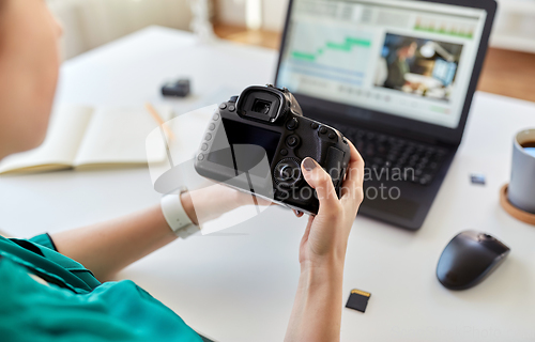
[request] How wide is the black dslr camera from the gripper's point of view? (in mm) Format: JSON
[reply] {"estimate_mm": 153}
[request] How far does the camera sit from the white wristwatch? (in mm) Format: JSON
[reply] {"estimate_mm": 738}
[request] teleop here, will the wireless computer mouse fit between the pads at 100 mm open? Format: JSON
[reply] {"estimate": true}
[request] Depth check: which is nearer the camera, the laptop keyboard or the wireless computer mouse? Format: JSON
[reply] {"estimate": "wireless computer mouse"}
